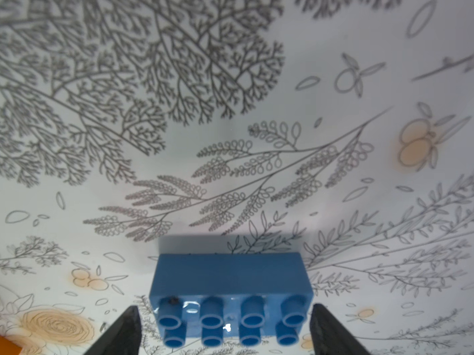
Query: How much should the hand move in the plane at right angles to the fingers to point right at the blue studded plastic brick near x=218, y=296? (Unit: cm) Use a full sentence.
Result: The gripper is lined up with the blue studded plastic brick near x=218, y=296 once it moves 0.2 cm left and 1.8 cm up.
